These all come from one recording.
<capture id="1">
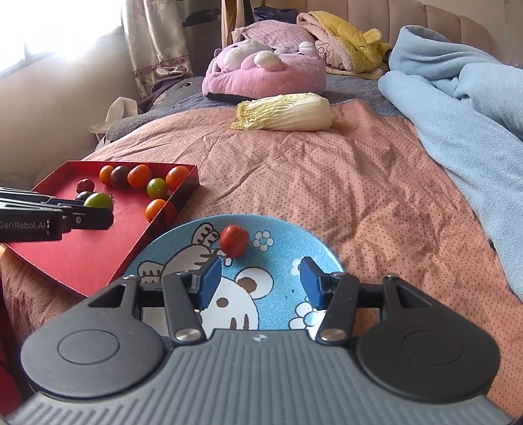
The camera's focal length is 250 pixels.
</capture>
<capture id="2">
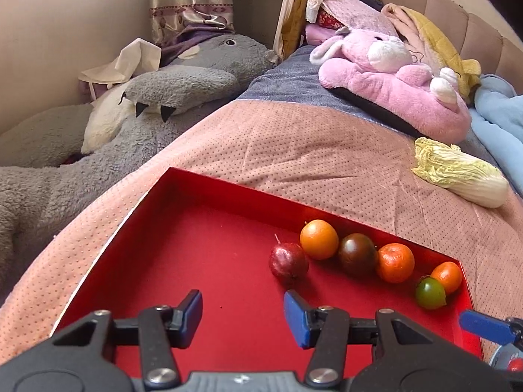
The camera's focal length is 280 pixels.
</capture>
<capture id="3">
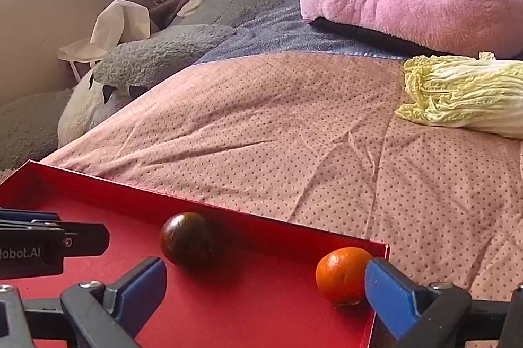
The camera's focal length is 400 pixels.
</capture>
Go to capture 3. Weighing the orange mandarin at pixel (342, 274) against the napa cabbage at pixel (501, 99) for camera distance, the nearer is the orange mandarin.
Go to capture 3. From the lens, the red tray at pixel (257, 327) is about 23.1 cm away.
